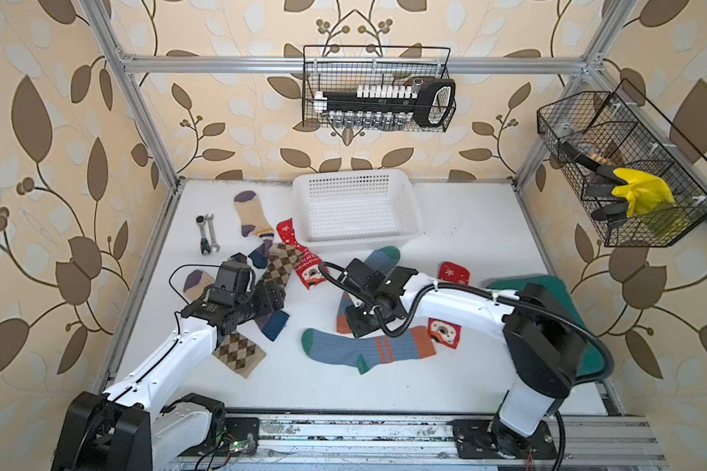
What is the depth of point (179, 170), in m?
1.241
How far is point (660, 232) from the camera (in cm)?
71.9
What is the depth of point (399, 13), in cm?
85.6
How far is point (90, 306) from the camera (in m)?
0.846
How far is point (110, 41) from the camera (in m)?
0.887
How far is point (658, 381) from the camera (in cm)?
75.4
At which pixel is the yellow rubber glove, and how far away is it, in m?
(646, 192), 0.698 m
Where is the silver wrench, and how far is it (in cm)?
(209, 218), 113.0 cm
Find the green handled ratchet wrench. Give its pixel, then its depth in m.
(205, 247), 1.049 m
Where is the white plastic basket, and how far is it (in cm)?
(333, 211), 115.2 cm
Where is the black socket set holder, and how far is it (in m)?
(431, 102), 0.853 m
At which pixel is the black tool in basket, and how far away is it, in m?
(615, 213), 0.652 m
